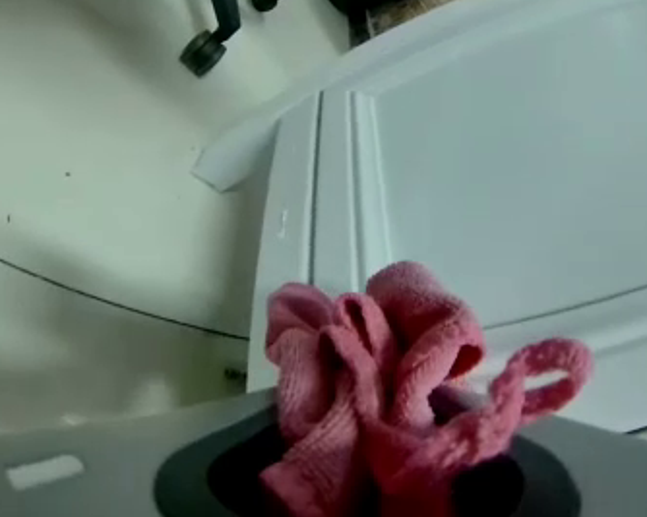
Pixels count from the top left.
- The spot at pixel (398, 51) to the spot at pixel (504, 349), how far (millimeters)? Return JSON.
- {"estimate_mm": 242}
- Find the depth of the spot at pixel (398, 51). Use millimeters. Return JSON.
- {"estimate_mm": 210}
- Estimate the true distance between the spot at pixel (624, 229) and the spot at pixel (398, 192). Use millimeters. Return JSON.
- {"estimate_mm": 117}
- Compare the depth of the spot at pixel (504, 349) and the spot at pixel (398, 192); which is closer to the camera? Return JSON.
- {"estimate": "spot at pixel (504, 349)"}
